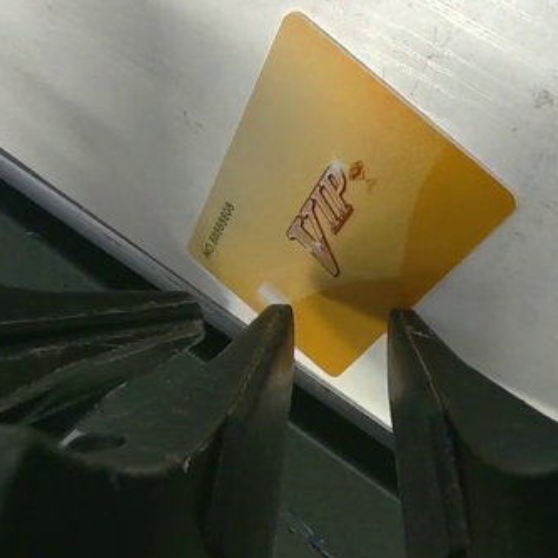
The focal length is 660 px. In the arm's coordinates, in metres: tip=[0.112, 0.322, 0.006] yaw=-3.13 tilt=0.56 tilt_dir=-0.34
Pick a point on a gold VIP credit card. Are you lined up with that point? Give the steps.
Gold VIP credit card: at (344, 206)
Spot straight below the gripper: (356, 300)
Offset right in the picture ≈ -0.003 m
Offset up in the picture ≈ 0.027 m
Picture right, in the arm's axes = (cos(yaw), sin(yaw)) = (cos(-3.13), sin(-3.13)) = (-1.000, -0.012)
Picture up, in the arm's axes = (-sin(yaw), cos(yaw)) = (0.012, -1.000)
Move = offset right × picture right + offset up × picture up = -0.003 × (-1.000, -0.012) + 0.027 × (0.012, -1.000) = (0.003, -0.027) m
Target = tip + move = (0.112, 0.322) + (0.003, -0.027) = (0.115, 0.295) m
Distance to move = √(0.003² + (-0.027)²) = 0.027 m
Lined up (within 0.02 m)? 0.027 ≥ 0.02, so no
